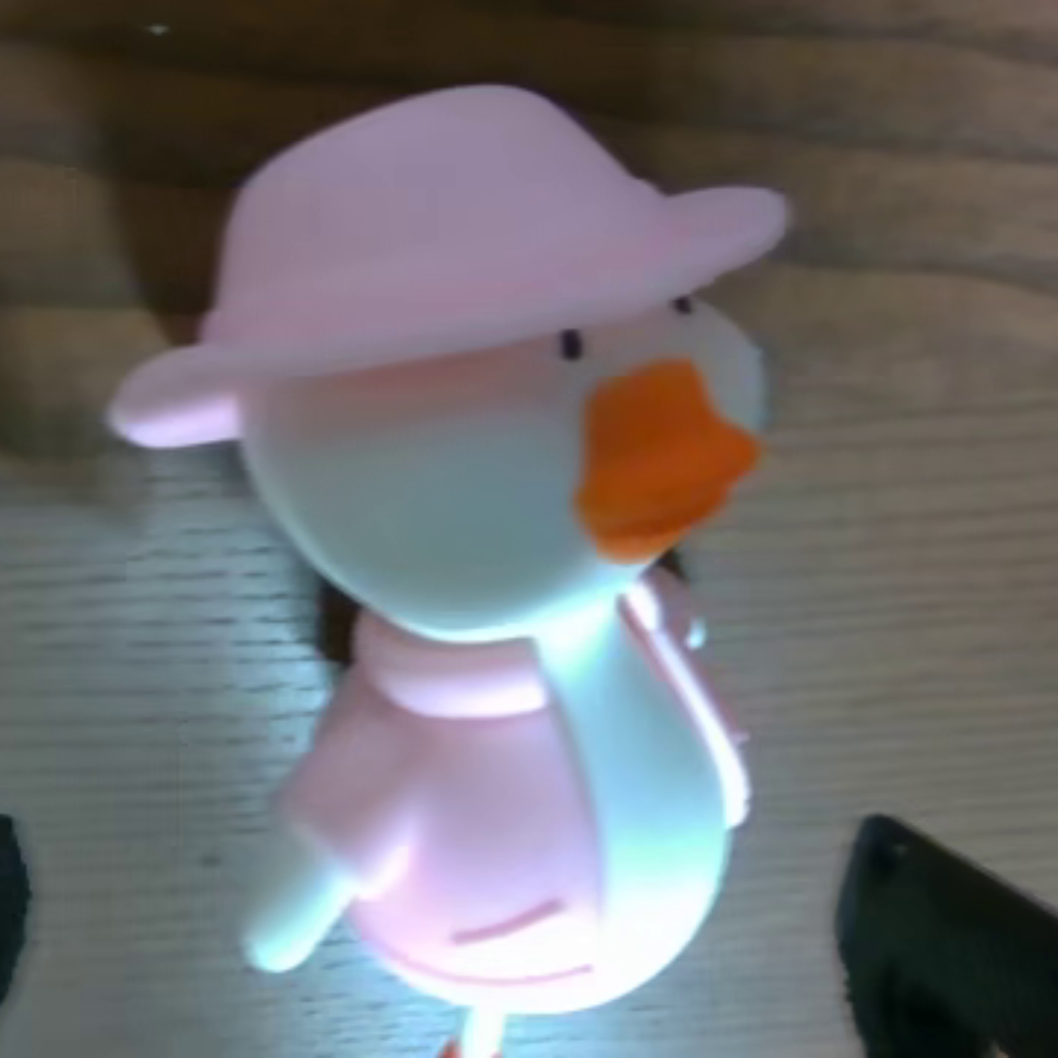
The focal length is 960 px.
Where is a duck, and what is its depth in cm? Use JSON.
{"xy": [471, 371], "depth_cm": 7.7}
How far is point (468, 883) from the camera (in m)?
0.104
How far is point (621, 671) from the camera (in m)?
0.101
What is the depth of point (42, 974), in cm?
16.4
